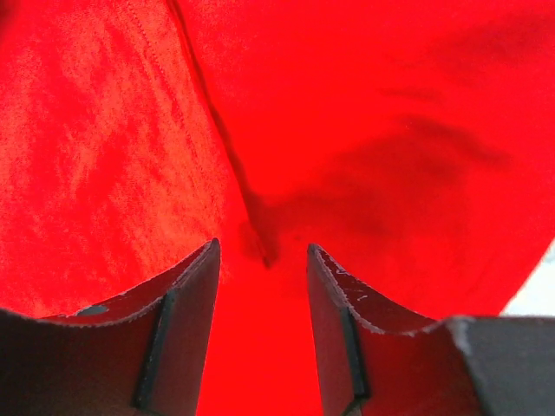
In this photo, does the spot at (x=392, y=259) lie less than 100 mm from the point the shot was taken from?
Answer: No
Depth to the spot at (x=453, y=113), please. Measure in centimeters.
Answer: Roughly 15.3 cm
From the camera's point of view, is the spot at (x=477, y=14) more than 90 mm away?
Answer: Yes
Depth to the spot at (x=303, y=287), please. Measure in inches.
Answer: Roughly 7.2 in
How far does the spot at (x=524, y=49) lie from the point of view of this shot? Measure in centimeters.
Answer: Roughly 14.5 cm
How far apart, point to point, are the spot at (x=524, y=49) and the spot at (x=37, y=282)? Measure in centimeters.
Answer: Roughly 26.8 cm
